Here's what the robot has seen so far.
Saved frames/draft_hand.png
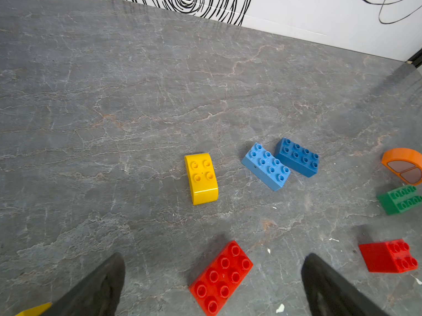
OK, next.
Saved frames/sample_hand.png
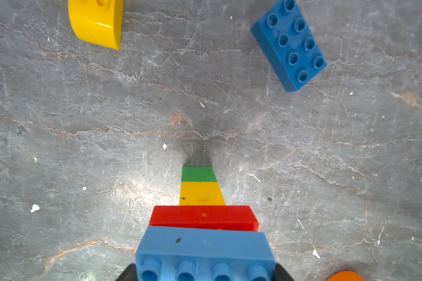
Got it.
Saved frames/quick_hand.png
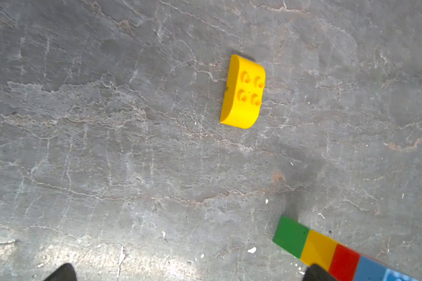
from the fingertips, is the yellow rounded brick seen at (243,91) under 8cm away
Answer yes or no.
no
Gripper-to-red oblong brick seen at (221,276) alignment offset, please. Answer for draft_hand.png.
right: 0.7cm, down: 9.8cm
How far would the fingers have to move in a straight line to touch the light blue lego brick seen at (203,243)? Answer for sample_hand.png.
1.5cm
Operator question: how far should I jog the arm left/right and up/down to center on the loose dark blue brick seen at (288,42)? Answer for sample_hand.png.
right: 6.8cm, up: 10.1cm
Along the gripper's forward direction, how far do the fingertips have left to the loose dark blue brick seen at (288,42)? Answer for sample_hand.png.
11.5cm
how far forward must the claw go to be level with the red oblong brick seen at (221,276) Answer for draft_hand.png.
5.2cm
